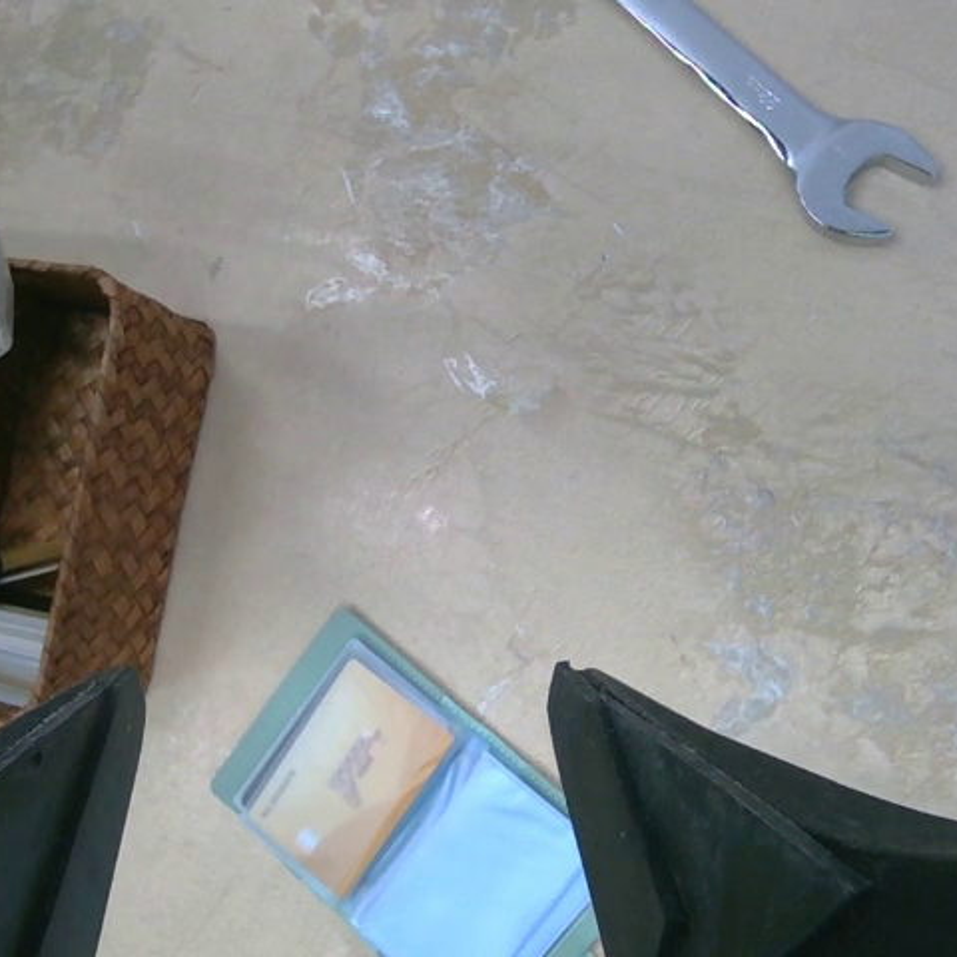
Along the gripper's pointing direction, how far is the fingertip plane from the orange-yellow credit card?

10.6 cm

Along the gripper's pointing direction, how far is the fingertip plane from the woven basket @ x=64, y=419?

26.8 cm

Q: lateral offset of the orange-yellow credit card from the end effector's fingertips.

right: 0.4 cm

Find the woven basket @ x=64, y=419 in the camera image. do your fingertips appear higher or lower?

lower

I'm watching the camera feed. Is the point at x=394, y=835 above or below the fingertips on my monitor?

below

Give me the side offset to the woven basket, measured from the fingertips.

left: 14.4 cm

